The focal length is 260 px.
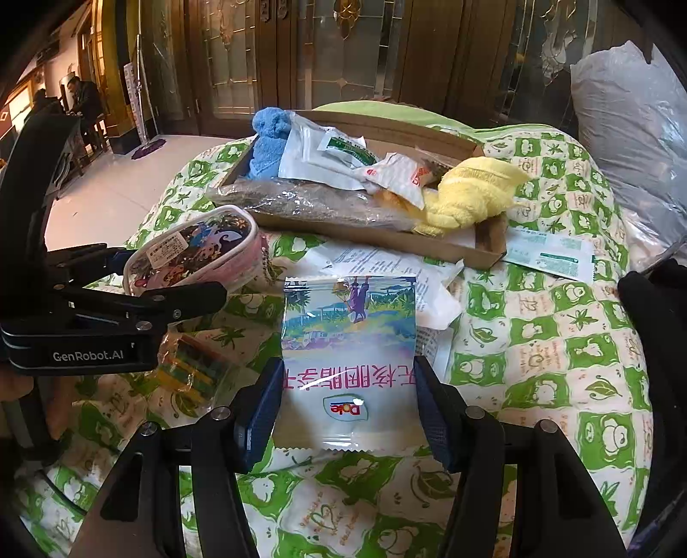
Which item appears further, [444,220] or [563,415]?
[444,220]

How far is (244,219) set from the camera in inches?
7.65

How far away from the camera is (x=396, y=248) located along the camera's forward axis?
0.944ft

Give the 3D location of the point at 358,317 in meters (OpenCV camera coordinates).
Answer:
(0.004, 0.009, 0.113)

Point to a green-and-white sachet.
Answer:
[554, 253]

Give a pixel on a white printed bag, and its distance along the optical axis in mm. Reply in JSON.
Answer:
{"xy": [387, 262], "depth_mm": 272}

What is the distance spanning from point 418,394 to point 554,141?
406 millimetres

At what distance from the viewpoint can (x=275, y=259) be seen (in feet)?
0.926

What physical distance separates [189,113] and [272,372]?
89.93 inches

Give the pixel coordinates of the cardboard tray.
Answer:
(468,251)

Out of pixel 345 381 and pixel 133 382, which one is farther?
pixel 133 382

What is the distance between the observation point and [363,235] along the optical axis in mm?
281

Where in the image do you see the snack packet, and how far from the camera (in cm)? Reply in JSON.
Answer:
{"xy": [349, 356], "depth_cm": 11.0}

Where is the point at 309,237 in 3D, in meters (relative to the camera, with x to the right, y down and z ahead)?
(-0.044, -0.065, 0.296)

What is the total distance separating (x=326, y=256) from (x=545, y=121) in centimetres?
110.8

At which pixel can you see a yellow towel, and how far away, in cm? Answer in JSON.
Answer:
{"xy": [472, 193], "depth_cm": 25.8}

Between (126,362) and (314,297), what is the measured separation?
105 millimetres

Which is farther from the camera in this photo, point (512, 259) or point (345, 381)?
point (512, 259)

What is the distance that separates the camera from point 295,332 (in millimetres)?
116

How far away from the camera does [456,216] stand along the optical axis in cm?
26.7

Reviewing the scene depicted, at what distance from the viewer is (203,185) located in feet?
1.173

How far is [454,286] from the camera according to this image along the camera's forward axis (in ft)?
0.917
